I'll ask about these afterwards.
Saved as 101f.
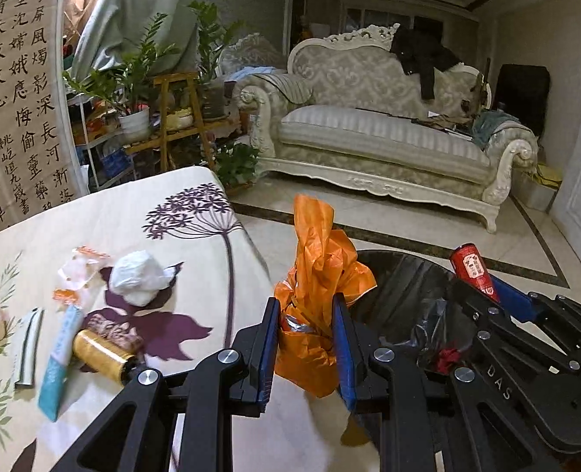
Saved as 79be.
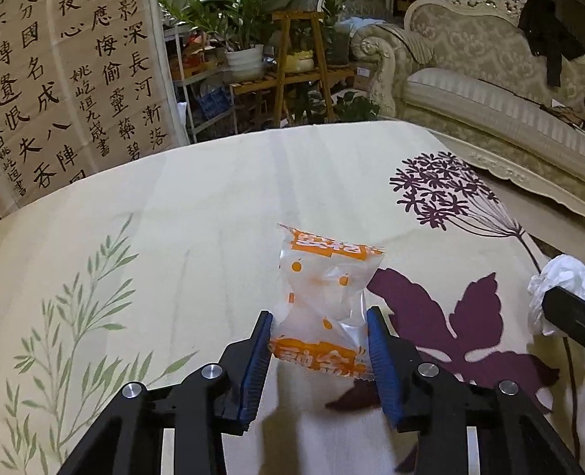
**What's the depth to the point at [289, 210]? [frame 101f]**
1.47 metres

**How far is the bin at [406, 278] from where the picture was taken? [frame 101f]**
0.35 metres

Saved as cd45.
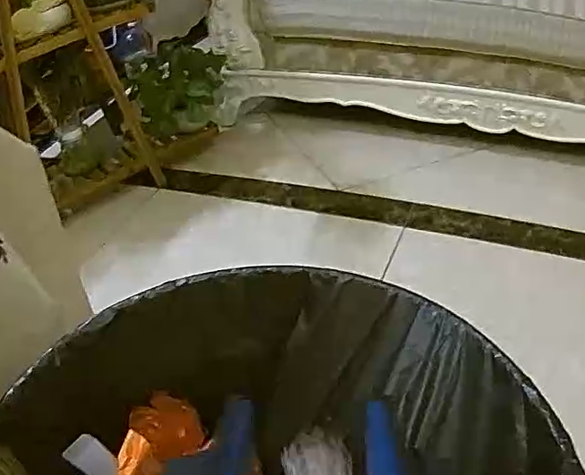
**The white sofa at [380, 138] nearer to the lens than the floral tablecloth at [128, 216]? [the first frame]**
no

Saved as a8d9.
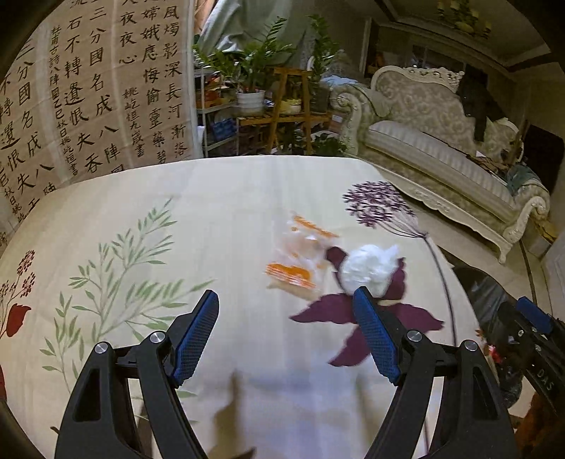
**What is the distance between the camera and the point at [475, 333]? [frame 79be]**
0.12 metres

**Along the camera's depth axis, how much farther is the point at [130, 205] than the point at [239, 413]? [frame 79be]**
0.17 metres

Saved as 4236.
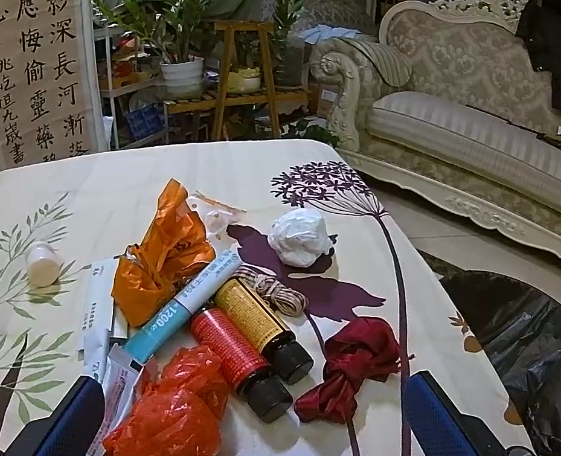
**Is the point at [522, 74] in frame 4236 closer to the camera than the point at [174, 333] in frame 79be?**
no

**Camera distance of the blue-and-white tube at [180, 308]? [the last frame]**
0.20 metres

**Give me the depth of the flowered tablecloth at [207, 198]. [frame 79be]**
0.22 metres

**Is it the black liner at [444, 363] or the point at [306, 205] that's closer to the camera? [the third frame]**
the black liner at [444, 363]

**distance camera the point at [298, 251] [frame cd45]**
1.19 metres

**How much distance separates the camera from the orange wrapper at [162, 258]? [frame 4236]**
0.22 metres

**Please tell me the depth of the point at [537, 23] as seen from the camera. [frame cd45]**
1.15 metres

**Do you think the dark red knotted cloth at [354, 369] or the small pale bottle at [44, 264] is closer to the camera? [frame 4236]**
the dark red knotted cloth

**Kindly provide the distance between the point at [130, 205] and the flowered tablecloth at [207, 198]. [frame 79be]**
0.08 metres

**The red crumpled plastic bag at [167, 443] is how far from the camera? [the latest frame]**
0.12 metres

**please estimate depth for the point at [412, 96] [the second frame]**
1.21 metres

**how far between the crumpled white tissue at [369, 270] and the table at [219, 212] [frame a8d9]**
0.17 metres

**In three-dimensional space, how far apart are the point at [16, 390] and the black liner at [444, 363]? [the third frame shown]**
0.22 metres

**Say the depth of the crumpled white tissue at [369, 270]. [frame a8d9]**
0.15 metres

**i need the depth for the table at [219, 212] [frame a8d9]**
0.24 metres

